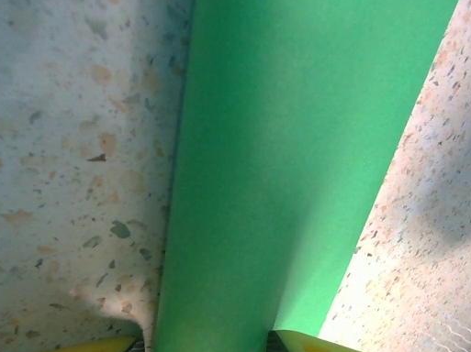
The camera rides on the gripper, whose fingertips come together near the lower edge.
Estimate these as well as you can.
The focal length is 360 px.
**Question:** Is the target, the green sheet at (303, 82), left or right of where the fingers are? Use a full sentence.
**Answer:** The side of the gripper that the green sheet is on is the right.

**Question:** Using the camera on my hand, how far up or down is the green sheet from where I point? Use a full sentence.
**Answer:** To bring the jaws onto the green sheet vertically in the wrist view, the gripper should travel 2.6 inches up.

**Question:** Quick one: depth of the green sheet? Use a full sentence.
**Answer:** The distance from the camera to the green sheet is 2.5 inches.

